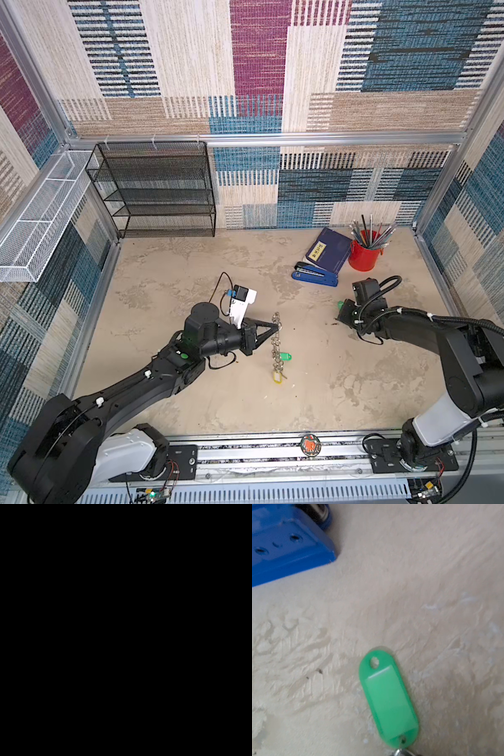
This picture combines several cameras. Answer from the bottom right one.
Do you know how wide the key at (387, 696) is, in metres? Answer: 0.022m
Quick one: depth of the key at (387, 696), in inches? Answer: 4.2in
